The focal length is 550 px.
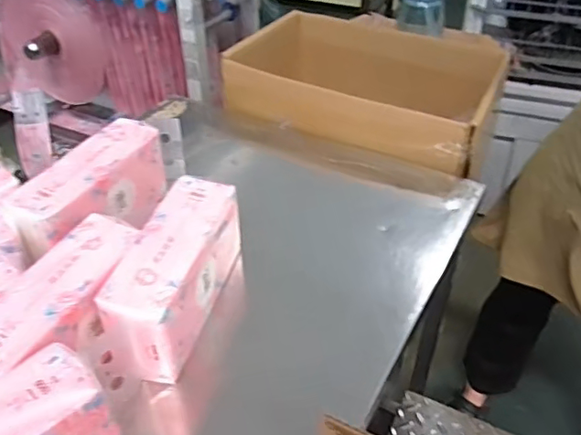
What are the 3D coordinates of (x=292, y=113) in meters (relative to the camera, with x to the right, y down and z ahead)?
(0.003, -0.210, 1.120)

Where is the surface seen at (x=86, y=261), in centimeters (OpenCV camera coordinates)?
(-24.9, 5.4, 66.7)

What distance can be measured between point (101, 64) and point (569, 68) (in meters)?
1.54

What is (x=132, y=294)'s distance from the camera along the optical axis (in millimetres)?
614

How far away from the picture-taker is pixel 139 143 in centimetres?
85.8

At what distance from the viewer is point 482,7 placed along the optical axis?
65.30 inches

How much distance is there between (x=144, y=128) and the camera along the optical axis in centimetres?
89.0

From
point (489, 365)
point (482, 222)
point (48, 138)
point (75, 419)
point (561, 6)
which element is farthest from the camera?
point (48, 138)

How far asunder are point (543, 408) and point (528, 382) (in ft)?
0.26

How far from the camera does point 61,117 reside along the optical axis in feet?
7.42

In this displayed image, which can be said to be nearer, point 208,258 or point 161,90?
point 208,258

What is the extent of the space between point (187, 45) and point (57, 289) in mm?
1118

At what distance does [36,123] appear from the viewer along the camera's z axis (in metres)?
2.25

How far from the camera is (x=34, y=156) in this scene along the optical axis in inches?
84.15

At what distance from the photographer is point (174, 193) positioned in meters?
0.77

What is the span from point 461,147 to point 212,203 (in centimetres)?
48.0

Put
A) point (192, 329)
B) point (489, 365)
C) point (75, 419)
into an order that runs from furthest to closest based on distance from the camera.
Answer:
1. point (489, 365)
2. point (192, 329)
3. point (75, 419)

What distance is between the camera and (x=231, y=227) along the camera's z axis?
31.38 inches

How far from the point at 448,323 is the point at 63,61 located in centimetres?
161.2

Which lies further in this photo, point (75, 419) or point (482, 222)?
point (482, 222)

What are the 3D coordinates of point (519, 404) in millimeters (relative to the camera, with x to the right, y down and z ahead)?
(614, 503, 1509)

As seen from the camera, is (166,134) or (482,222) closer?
(166,134)

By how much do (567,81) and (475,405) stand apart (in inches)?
39.47
